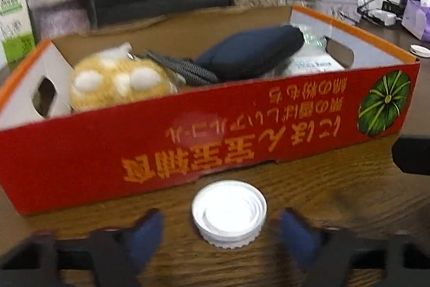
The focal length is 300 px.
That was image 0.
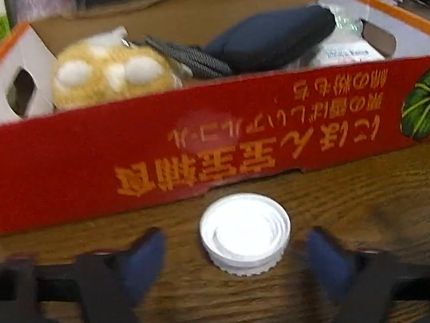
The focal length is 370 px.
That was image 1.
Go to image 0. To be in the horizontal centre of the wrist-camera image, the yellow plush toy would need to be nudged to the right.
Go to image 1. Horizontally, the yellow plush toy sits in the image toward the left.
